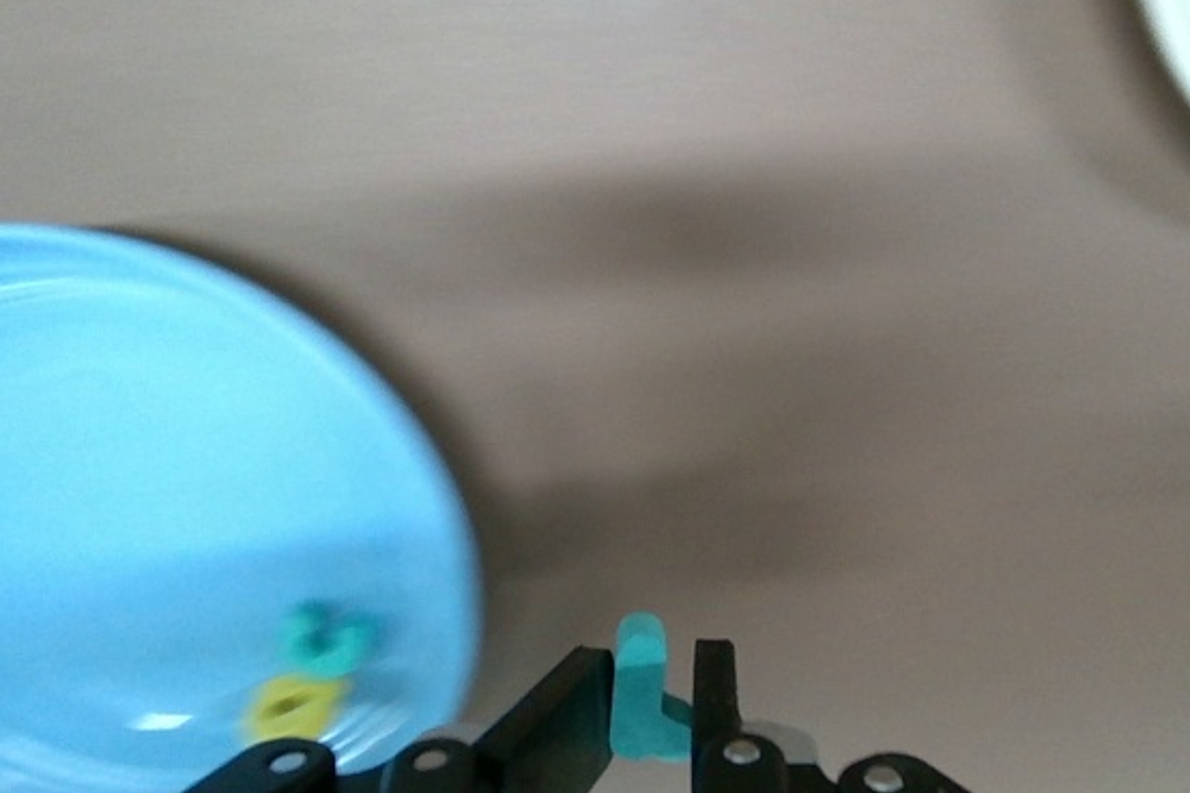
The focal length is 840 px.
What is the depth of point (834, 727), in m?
0.279
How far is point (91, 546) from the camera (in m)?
0.232
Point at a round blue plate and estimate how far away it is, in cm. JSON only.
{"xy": [129, 473], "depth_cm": 22.7}
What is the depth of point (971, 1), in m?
0.215
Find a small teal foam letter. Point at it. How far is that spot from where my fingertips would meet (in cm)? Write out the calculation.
Where the fingertips would meet: pixel (641, 687), depth ~ 16.4 cm
Small teal foam letter: pixel (639, 688), depth ~ 15.6 cm
Ahead = object depth - fingertip depth = 15.6 - 16.4 = -0.8 cm
Right of the fingertips ~ 0.0 cm
Down from the fingertips ~ -0.3 cm
Distance = sqrt(ahead**2 + right**2 + down**2) = sqrt((-0.8)**2 + 0.0**2 + (-0.3)**2) = 0.9 cm
